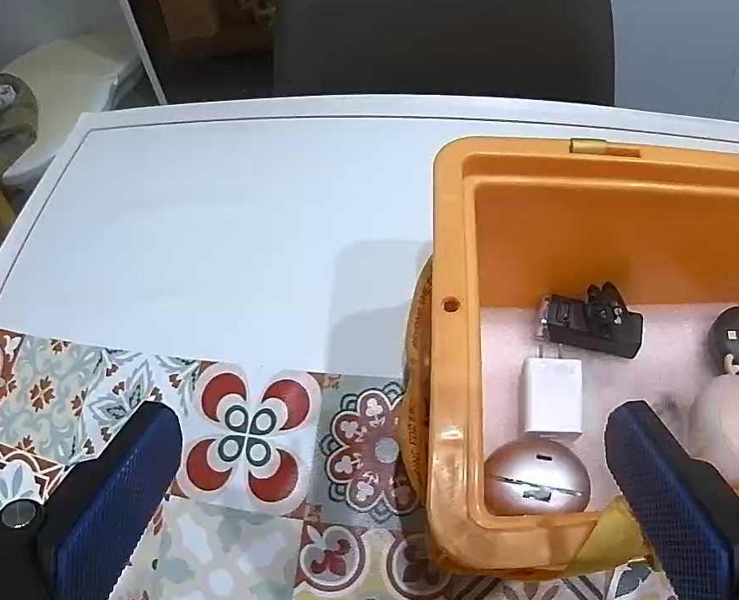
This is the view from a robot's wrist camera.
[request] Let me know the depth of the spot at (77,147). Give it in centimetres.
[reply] 51.3 centimeters
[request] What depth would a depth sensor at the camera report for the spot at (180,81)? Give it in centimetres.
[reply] 106.9 centimeters
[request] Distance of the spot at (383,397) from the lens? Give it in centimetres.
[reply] 33.3 centimeters
